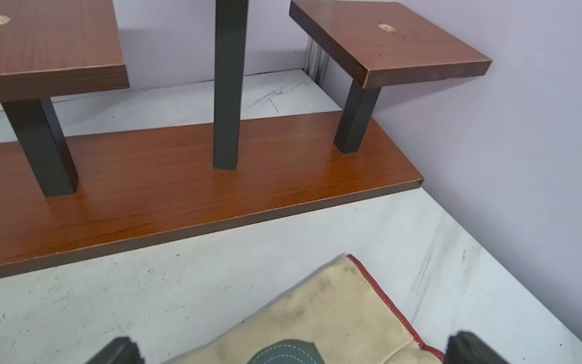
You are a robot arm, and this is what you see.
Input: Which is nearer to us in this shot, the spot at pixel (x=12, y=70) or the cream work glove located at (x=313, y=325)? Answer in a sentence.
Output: Of the cream work glove located at (x=313, y=325) and the spot at pixel (x=12, y=70), the one nearer the lens is the spot at pixel (x=12, y=70).
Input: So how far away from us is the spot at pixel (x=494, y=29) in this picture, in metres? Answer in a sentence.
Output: The spot at pixel (x=494, y=29) has a depth from the camera of 0.317 metres.
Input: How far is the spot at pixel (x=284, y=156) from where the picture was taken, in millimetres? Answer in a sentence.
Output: From the lens, the spot at pixel (x=284, y=156) is about 395 millimetres away.
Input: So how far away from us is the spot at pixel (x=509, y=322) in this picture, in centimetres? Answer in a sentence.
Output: The spot at pixel (x=509, y=322) lies at roughly 31.3 centimetres from the camera.
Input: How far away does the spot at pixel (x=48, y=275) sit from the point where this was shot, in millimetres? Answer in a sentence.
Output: The estimated depth of the spot at pixel (x=48, y=275) from the camera is 277 millimetres.
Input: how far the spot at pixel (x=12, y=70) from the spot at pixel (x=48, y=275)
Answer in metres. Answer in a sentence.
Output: The direct distance between the spot at pixel (x=12, y=70) and the spot at pixel (x=48, y=275) works out to 0.170 metres.
